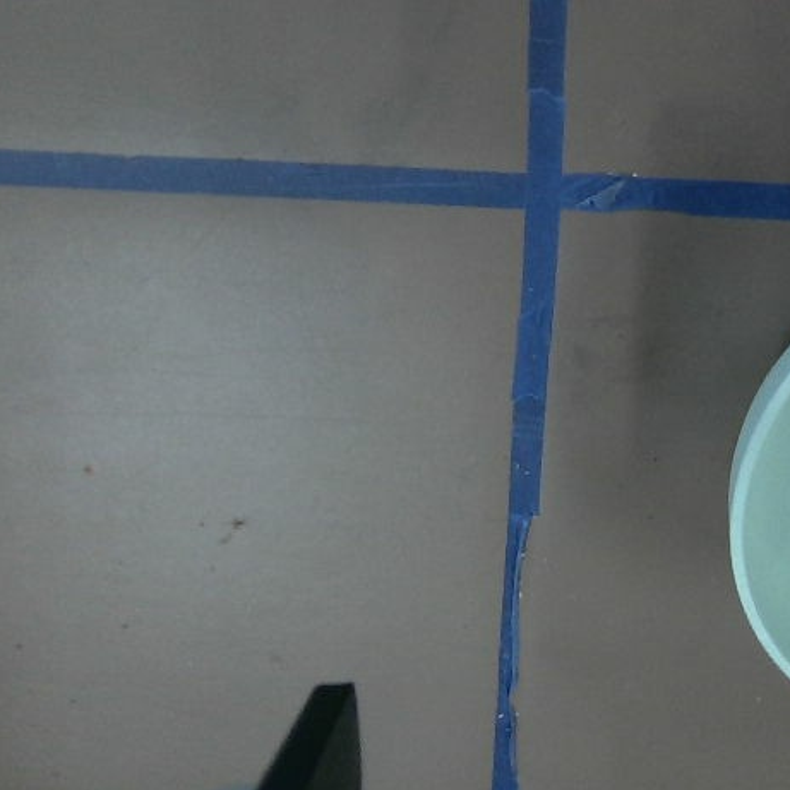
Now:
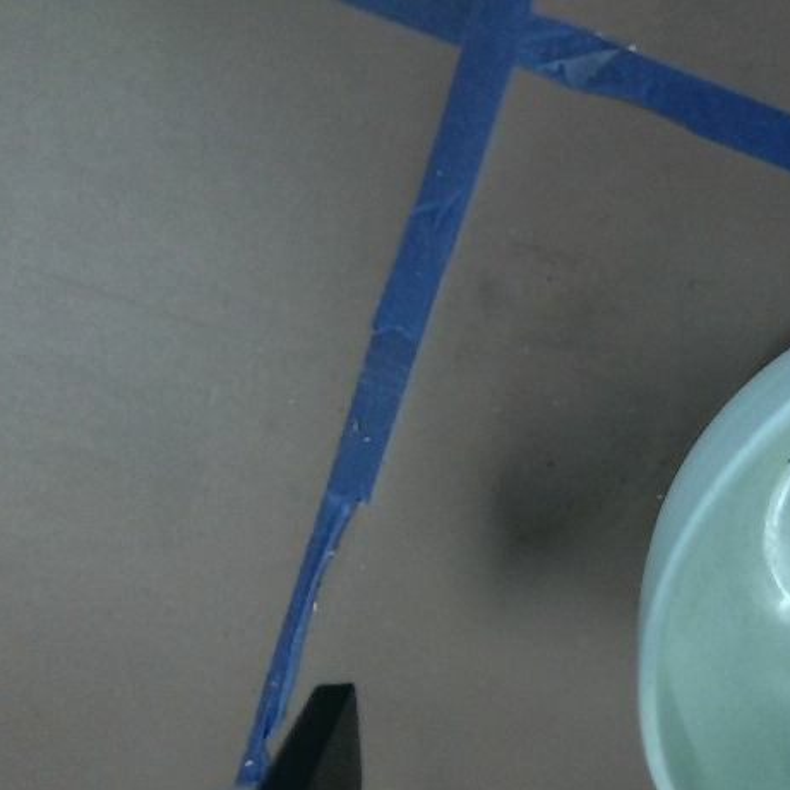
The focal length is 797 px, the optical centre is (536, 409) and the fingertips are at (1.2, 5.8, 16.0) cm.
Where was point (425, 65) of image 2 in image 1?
[504, 227]
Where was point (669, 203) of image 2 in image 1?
[688, 264]
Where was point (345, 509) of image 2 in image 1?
[524, 523]
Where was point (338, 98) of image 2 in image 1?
[456, 263]
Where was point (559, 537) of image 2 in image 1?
[673, 510]
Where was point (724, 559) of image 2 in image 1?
[787, 497]
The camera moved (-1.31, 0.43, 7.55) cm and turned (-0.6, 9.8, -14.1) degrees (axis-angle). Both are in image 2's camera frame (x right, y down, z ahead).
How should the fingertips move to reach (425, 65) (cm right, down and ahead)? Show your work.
Match in image 1: (504, 227)
Lens distortion: small
Without the rotation = (504, 227) rotated by (0.6, -9.8, 14.1) degrees = (414, 196)
Parallax in y = 196 − 65 = 131 px
Pixels from centre = 196 − 409 = -213 px
Depth = (focal length × move down − pixels from centre × move ahead) / parallax = (797 × 0.43 − (-213) × 7.55) / 131 = (342.71 − (-1608.15)) / 131 = 1950.86 / 131 = 14.9 cm
Right of the camera = (x − centre x) × depth / focal length = (425 − 536) × 14.9 / 797 = -2.1 cm
Down from the camera = (y − centre y) × depth / focal length = (65 − 409) × 14.9 / 797 = -6.4 cm
Offset = (right, down, depth) − fingertips = (-2.1, -6.4, 14.9) − (1.2, 5.8, 16.0) = (-3.3, -12.2, -1.1) cm
If I closed now, would that point be between the fingertips? no
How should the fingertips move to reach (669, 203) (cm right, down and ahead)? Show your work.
Match in image 1: (688, 264)
Lens distortion: small
Without the rotation = (688, 264) rotated by (0.6, -9.8, 14.1) degrees = (582, 283)
Parallax in x = 582 − 669 = -87 px
Pixels from centre = 582 − 536 = 46 px
Depth = (focal length × move right − pixels from centre × move ahead) / parallax = (797 × (-1.31) − 46 × 7.55) / (-87) = (-1044.07 − 347.3) / (-87) = -1391.37 / (-87) = 16.0 cm
Right of the camera = (x − centre x) × depth / focal length = (669 − 536) × 16.0 / 797 = 2.7 cm
Down from the camera = (y − centre y) × depth / focal length = (203 − 409) × 16.0 / 797 = -4.1 cm
Offset = (right, down, depth) − fingertips = (2.7, -4.1, 16.0) − (1.2, 5.8, 16.0) = (1.5, -9.9, 0.0) cm
If I closed now, would that point be between the fingertips? no
